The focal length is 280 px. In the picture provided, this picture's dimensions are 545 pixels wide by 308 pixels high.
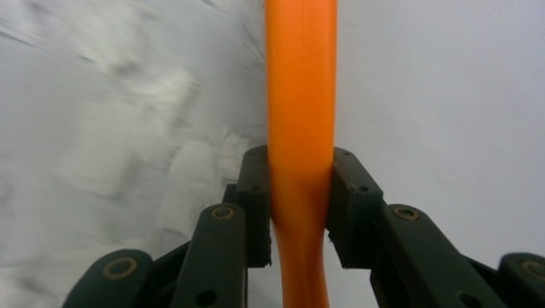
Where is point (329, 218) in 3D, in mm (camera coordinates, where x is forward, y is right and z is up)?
(93, 19, -21)

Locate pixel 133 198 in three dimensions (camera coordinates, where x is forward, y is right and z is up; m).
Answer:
(0.153, -0.076, -0.024)

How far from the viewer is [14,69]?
0.159 m

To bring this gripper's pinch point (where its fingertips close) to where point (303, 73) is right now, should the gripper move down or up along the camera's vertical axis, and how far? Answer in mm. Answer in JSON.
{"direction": "up", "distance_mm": 32}

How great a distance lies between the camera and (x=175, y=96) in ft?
0.507

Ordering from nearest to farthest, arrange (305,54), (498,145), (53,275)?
(305,54), (53,275), (498,145)

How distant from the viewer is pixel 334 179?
8.9 cm

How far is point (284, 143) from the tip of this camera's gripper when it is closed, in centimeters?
2.8

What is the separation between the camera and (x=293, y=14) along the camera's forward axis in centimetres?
7.8

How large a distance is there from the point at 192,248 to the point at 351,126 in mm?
130

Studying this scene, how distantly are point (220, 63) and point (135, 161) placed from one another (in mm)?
73

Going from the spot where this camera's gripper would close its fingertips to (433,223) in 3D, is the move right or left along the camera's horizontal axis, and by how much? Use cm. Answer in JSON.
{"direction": "right", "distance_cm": 3.0}

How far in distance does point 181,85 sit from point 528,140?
212 mm

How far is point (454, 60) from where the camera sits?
0.565 ft

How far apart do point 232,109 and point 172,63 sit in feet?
0.143

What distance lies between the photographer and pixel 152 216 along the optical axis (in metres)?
0.155

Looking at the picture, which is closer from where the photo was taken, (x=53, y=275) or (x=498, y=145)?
(x=53, y=275)

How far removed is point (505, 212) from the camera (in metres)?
0.167

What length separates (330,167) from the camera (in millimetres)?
92

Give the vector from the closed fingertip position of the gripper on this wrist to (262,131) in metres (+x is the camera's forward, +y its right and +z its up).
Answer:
(0.050, -0.014, 0.022)

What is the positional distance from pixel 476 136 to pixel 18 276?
27.0cm

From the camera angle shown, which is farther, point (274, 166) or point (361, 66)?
point (361, 66)

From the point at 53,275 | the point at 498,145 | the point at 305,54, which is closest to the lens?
the point at 305,54

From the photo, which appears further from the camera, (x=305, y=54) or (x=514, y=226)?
(x=514, y=226)

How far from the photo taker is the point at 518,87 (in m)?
0.173

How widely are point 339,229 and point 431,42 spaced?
150 mm

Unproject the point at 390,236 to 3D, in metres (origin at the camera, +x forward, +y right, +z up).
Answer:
(0.066, 0.028, -0.020)
